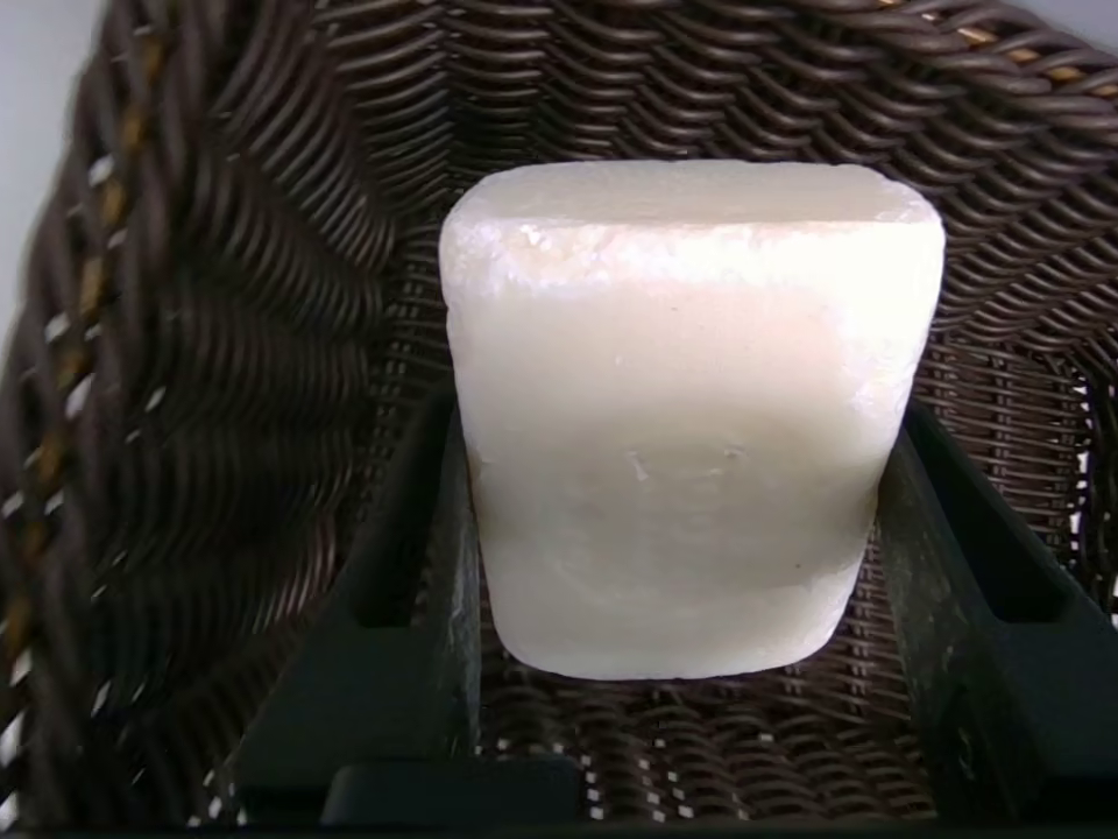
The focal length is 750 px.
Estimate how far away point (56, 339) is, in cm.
10.0
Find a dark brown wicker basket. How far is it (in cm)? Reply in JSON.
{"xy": [226, 357], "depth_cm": 13.4}
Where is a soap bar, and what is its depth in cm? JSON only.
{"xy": [692, 298], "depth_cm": 9.5}
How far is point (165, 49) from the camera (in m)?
0.108
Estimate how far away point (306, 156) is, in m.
0.145
